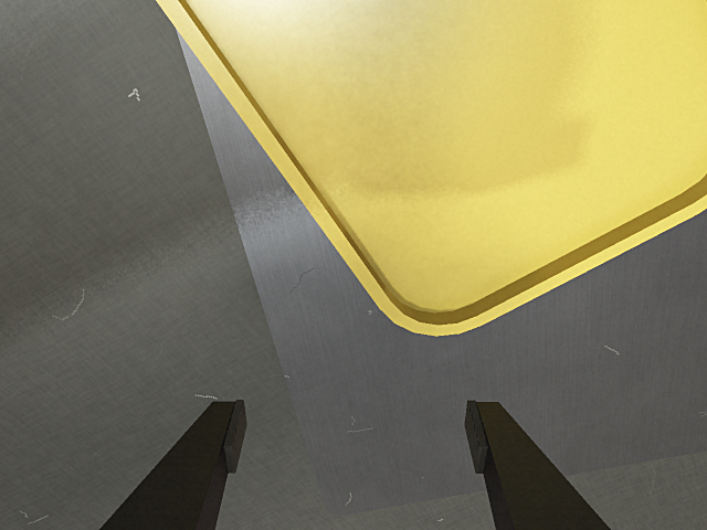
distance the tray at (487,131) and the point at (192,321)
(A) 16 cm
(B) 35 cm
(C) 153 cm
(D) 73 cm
A
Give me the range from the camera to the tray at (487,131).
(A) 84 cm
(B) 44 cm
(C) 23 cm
C
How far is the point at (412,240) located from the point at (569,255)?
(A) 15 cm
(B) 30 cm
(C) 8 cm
C
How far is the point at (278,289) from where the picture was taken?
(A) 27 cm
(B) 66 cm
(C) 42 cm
A
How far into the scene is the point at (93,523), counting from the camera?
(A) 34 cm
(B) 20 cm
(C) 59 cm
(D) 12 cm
A
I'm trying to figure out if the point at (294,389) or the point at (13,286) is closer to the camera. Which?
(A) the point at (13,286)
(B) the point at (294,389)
A
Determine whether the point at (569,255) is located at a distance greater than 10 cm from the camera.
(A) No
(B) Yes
B
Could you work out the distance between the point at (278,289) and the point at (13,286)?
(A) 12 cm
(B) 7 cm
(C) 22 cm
A
